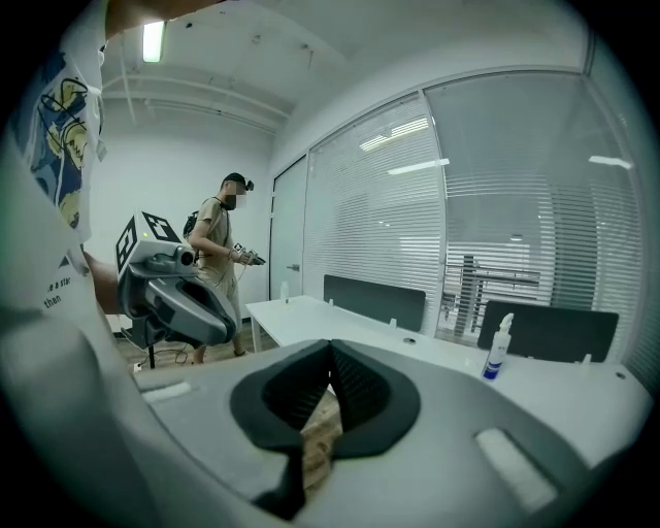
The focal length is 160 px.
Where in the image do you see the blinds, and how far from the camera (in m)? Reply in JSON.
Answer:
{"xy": [377, 231], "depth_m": 0.976}

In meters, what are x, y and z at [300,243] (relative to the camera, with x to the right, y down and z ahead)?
(-0.328, -0.195, 1.628)

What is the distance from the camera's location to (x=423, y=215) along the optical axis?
768 millimetres

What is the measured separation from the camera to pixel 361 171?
1.064 meters

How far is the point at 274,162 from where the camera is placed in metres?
2.278

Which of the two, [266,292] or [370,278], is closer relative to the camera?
[370,278]

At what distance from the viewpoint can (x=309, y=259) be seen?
149.2 centimetres

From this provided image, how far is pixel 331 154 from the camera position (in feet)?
4.263

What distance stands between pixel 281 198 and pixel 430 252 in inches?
77.89

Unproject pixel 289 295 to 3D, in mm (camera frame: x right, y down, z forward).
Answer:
(-505, 401, 1805)

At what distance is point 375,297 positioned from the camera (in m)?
0.946

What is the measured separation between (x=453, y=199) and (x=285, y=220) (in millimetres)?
1770

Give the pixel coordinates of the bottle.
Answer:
(496, 348)

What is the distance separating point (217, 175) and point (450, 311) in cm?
315.5

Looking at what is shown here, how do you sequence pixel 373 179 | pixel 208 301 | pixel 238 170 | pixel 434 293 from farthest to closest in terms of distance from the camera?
pixel 238 170, pixel 373 179, pixel 434 293, pixel 208 301

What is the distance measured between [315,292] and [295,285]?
36.6 centimetres

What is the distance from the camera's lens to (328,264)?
4.283 ft

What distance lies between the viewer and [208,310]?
0.135 metres

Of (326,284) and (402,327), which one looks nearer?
(402,327)
